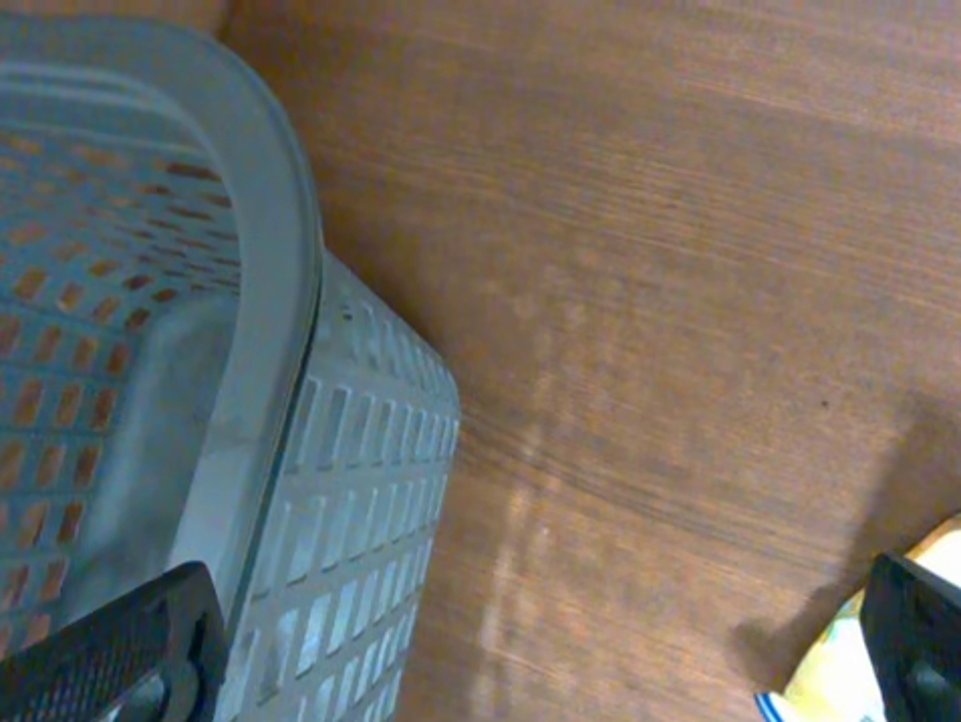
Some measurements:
Operator: How far do I shift left or right to line up with the grey slatted basket near (133, 311)?
Robot: Left: 26.4 cm.
Operator: Determine the axial distance between the fingertips and the grey slatted basket near (133, 311).
Robot: About 31.6 cm.
